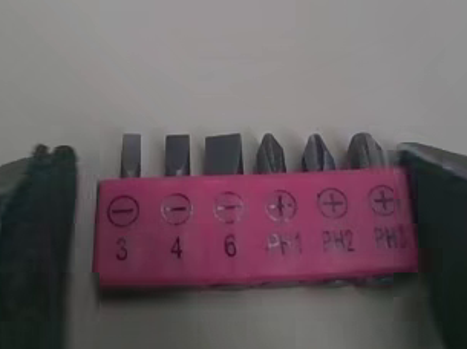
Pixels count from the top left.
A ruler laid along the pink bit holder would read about 1.8 inches.
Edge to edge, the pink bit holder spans 0.6 inches.
